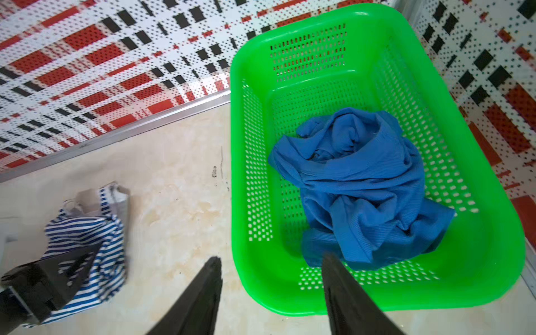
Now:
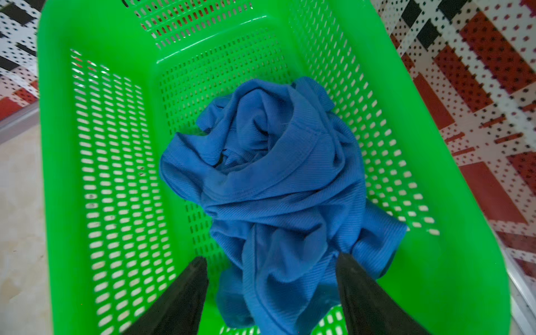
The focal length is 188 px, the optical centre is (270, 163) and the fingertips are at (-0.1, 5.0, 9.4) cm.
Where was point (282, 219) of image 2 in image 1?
[363, 192]
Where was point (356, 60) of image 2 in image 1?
[424, 103]
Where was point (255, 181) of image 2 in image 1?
[345, 168]
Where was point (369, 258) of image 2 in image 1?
[424, 230]
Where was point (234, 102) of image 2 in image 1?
[332, 120]
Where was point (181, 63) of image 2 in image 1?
[288, 93]
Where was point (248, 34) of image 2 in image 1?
[338, 80]
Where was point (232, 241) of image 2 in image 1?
[318, 207]
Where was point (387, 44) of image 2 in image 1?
[448, 96]
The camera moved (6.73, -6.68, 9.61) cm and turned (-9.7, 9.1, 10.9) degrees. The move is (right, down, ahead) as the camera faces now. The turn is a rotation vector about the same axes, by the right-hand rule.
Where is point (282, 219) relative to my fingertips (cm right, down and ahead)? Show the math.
In image 1: (363, 192)
Lens distortion: small
With the camera's turn undone = (363, 192) rotated by (9.7, -9.1, -10.9) degrees = (329, 145)
Shift in y = 145 - 219 = -74 px
Pixels from centre = 145 - 163 = -18 px
Depth = (focal length · move down - pixels from centre · move ahead) / shift = (188 · (-6.68) - (-18) · 9.61) / (-74) = (-1255.84 - (-172.98)) / (-74) = -1082.86 / (-74) = 14.6 cm
Right of the camera ≈ 0.9 cm
Down from the camera ≈ 4.1 cm
Offset = (right, down, depth) - fingertips = (0.9, 4.1, 14.6) - (-0.1, 5.0, 9.4) = (1.0, -0.9, 5.2) cm
Between the fingers? no
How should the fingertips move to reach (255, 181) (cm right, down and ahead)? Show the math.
In image 1: (345, 168)
Lens distortion: small
With the camera's turn undone = (345, 168) rotated by (9.7, -9.1, -10.9) degrees = (310, 126)
Shift in x = 310 - 255 = 55 px
Pixels from centre = 310 - 270 = 40 px
Depth = (focal length · move right - pixels from centre · move ahead) / shift = (188 · 6.73 - 40 · 9.61) / 55 = (1265.24 - 384.4) / 55 = 880.84 / 55 = 16.0 cm
Right of the camera = (x - centre x) · depth / focal length = (255 - 270) · 16.0 / 188 = -1.3 cm
Down from the camera = (y - centre y) · depth / focal length = (181 - 163) · 16.0 / 188 = 1.5 cm
Offset = (right, down, depth) - fingertips = (-1.3, 1.5, 16.0) - (-0.1, 5.0, 9.4) = (-1.2, -3.5, 6.6) cm
Between the fingers? no
